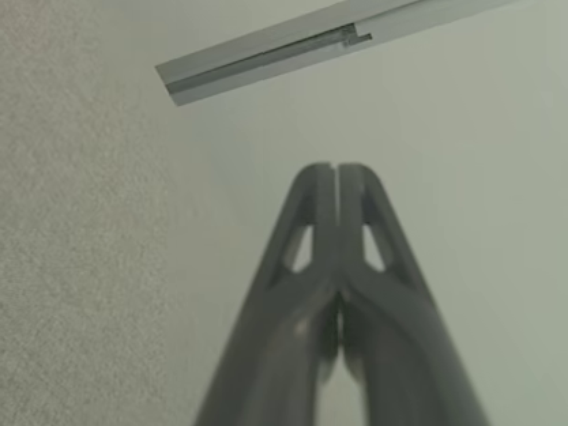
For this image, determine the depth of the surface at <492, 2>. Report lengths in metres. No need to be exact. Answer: 0.73 m
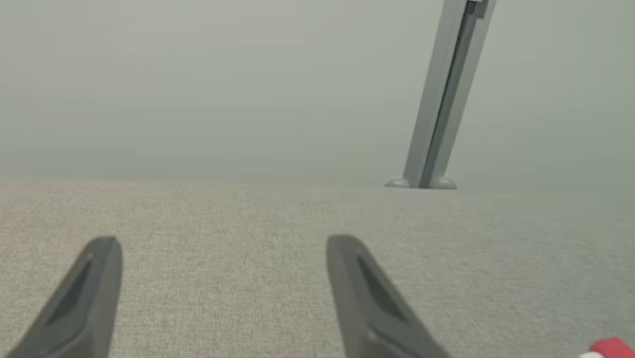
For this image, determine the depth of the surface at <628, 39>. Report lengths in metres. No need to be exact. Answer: 0.77 m
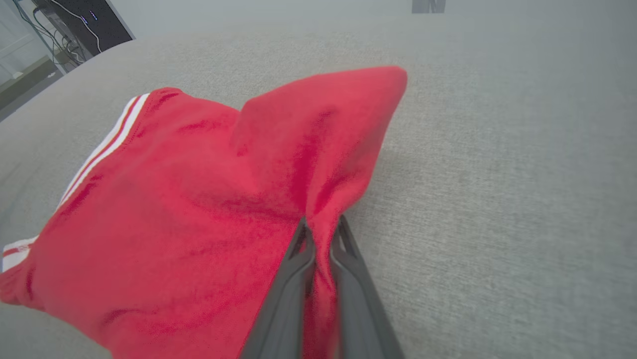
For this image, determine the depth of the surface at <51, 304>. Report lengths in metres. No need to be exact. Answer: 0.13 m
